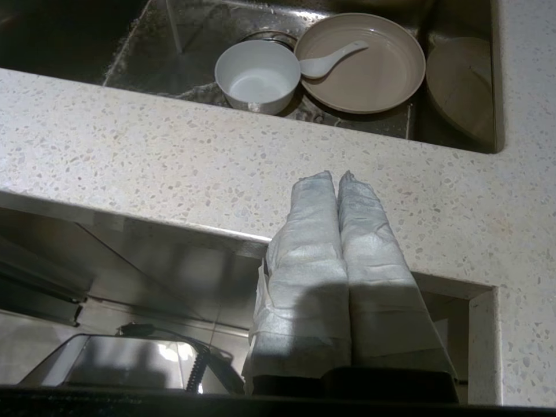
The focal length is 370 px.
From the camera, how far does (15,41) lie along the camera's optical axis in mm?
442

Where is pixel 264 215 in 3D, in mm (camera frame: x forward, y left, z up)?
(252, 9, -5)

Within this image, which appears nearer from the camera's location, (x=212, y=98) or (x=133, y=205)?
(x=133, y=205)

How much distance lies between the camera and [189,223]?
254mm

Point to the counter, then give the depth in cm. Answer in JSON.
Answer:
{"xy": [157, 151], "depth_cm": 27.8}

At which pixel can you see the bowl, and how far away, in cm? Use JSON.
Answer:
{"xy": [256, 76], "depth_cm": 57.4}

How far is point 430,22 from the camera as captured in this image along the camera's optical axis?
60.7 cm

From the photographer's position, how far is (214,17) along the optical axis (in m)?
0.656

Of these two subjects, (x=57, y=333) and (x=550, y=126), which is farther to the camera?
(x=57, y=333)

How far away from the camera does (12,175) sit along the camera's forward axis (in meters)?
0.271

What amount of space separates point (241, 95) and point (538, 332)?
47.7 centimetres

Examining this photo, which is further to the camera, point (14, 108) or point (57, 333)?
point (57, 333)

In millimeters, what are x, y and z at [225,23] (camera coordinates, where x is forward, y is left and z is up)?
(649, 91, 320)

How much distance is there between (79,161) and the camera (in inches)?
10.83

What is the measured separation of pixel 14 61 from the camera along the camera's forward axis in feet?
1.449

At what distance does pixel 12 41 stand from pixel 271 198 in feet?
1.298

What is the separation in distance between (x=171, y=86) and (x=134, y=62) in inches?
3.24

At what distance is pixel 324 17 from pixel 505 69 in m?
0.425

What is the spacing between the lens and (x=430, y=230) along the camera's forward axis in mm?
239
